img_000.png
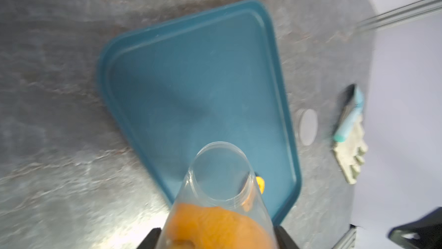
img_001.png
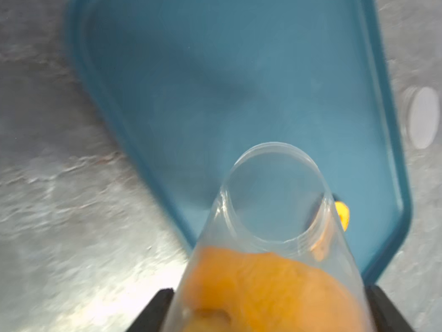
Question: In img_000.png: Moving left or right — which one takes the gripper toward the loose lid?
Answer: right

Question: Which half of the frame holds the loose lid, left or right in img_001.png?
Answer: right

